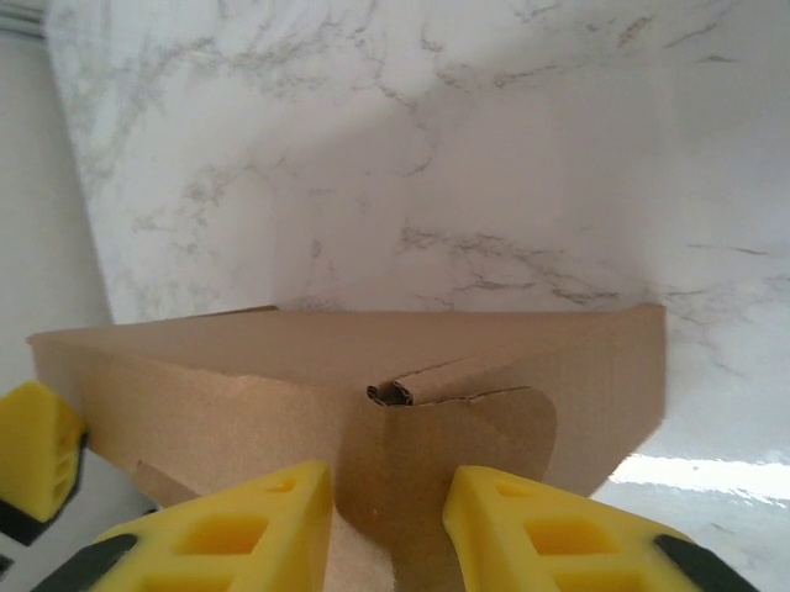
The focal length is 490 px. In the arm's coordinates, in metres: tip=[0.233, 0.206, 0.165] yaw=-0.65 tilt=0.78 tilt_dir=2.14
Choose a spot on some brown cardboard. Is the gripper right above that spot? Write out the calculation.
Brown cardboard: pixel (199, 403)
Spot straight below the gripper: (397, 487)
Error right in the picture ≈ -0.072 m
Error up in the picture ≈ -0.002 m
Picture right, in the arm's axes = (cos(yaw), sin(yaw)) = (cos(-0.65), sin(-0.65)) = (0.796, -0.605)
Picture up, in the arm's axes = (-sin(yaw), cos(yaw)) = (0.605, 0.796)
Move = error right × picture right + error up × picture up = -0.072 × (0.796, -0.605) + (-0.002) × (0.605, 0.796) = (-0.059, 0.042) m
Goal = tip + move = (0.233, 0.206) + (-0.059, 0.042) = (0.174, 0.248) m
Distance to move = √((-0.059)² + 0.042²) = 0.072 m
Lined up (within 0.02 m)? 0.072 ≥ 0.02, so no
